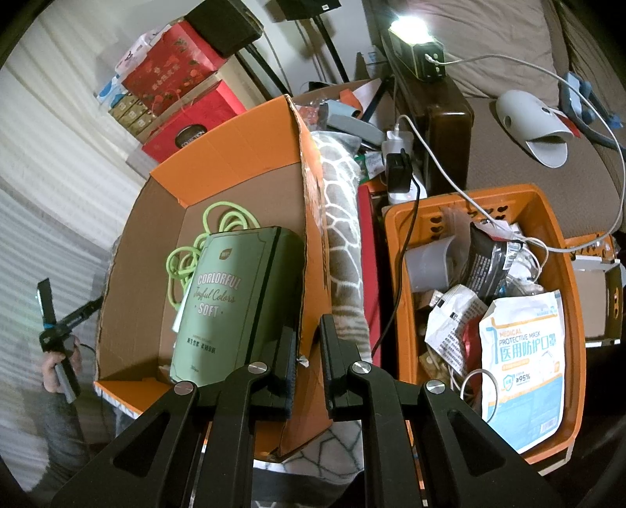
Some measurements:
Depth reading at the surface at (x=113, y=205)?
approximately 53.5 cm
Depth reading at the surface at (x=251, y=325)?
approximately 13.3 cm
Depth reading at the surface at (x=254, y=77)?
approximately 72.9 cm
